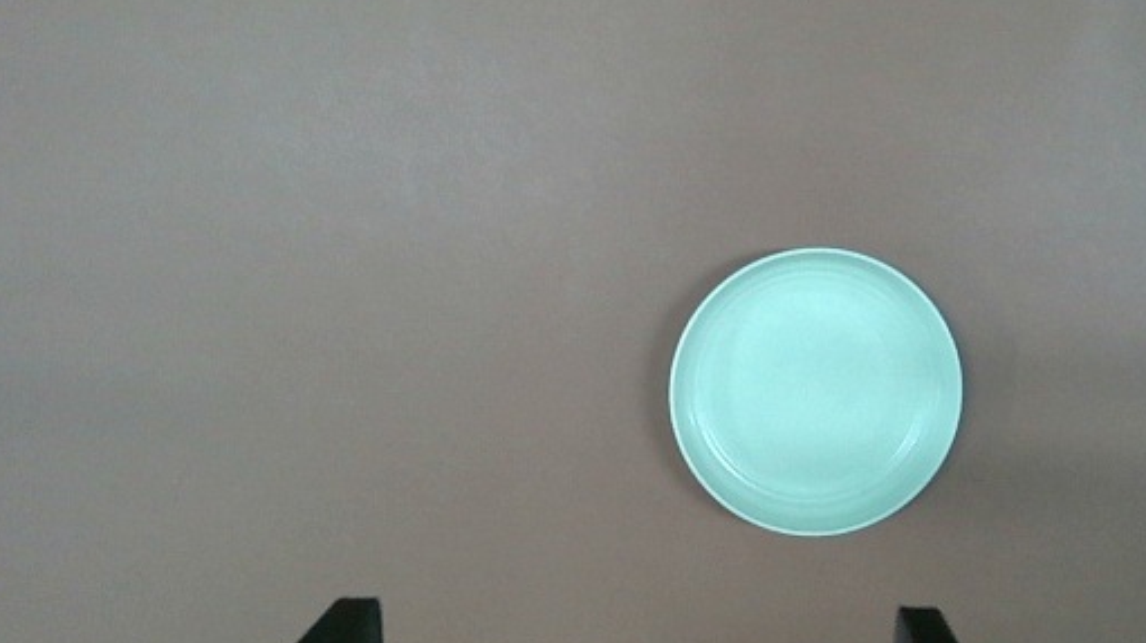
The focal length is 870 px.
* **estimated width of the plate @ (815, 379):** 19.8 centimeters
